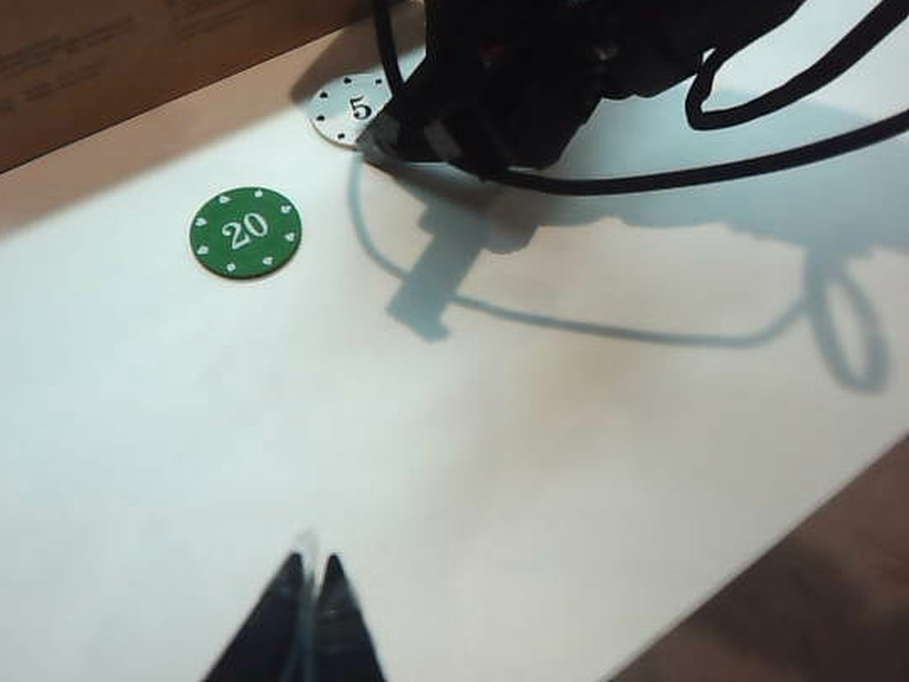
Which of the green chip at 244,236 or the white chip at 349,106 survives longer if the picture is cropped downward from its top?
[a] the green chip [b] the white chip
a
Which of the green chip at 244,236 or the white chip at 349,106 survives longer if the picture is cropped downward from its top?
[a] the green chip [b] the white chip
a
